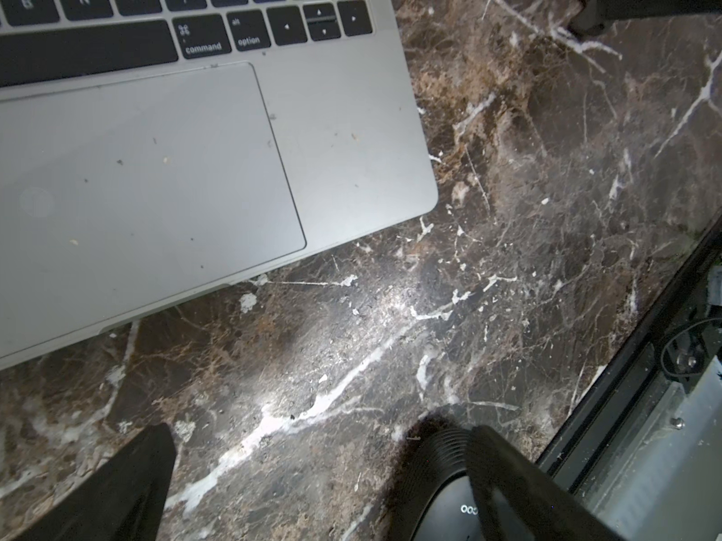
- left/right + up/down from the gripper's centerline to the trackpad at (82,204)
Answer in centimetres. No need to be exact.
- 9 cm left / 6 cm up
